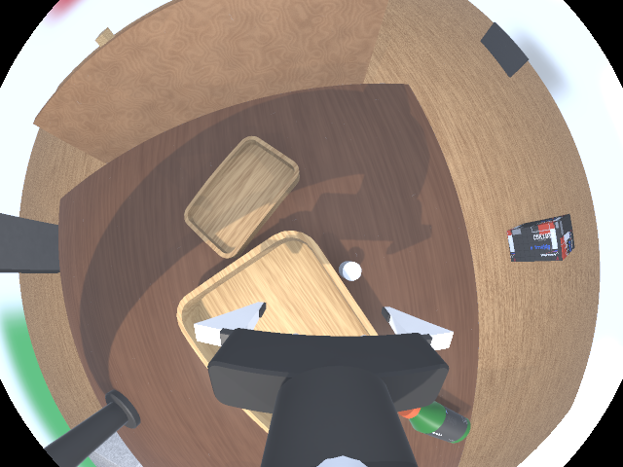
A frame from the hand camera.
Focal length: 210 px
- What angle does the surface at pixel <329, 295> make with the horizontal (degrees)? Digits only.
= 0
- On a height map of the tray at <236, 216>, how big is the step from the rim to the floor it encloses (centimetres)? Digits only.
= 1.3
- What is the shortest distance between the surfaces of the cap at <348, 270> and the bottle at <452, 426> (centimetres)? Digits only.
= 19.4
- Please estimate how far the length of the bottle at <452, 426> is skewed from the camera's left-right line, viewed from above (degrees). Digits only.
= 41
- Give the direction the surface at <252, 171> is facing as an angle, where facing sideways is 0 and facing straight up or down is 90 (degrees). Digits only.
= 90
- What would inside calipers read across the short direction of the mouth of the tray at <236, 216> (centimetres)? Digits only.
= 7.8
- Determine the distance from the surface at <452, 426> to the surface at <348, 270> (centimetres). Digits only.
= 29.9
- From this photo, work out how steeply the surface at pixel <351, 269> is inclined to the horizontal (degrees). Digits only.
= 0
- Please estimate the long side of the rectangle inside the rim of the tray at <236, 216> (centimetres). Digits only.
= 12.7
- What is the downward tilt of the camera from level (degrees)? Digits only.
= 84
